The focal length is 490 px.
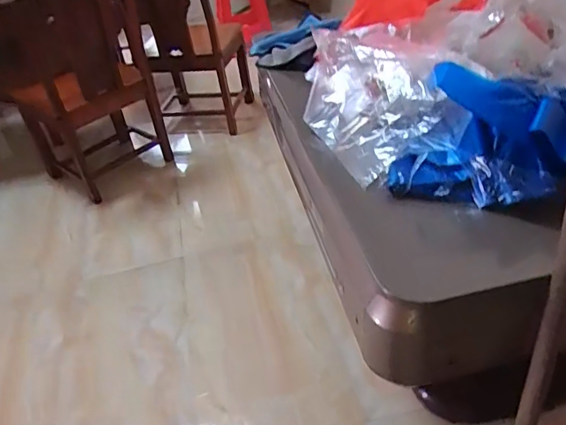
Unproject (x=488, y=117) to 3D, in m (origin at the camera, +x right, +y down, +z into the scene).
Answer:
(0.263, -0.121, 0.619)

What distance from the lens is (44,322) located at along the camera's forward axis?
159.6 cm

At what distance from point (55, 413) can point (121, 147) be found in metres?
1.396

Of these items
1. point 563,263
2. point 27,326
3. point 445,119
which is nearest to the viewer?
point 563,263

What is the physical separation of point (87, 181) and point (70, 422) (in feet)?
3.910

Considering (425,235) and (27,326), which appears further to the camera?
(27,326)

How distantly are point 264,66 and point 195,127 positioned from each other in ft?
5.038

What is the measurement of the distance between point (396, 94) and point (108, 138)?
194.5cm

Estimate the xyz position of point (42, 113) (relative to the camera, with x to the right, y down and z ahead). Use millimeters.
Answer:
(-1021, -423, 2117)

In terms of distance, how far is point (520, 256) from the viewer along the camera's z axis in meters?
0.668

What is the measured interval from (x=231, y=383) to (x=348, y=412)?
32.7 centimetres

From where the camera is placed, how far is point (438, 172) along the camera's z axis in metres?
0.671

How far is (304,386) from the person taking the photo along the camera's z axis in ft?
4.353

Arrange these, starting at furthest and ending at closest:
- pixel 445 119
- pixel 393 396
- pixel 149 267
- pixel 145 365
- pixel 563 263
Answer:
pixel 149 267 > pixel 145 365 > pixel 393 396 > pixel 445 119 > pixel 563 263

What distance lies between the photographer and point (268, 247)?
1699 millimetres

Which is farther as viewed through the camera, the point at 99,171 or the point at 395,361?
the point at 99,171

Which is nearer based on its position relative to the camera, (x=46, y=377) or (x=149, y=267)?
(x=46, y=377)

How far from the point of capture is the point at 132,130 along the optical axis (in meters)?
2.379

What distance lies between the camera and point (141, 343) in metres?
1.484

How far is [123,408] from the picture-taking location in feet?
4.386

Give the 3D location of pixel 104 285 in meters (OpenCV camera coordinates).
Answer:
(-0.628, 0.258, 1.740)

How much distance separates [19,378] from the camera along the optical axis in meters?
1.459

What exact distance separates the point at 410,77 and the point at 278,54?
18.25 inches
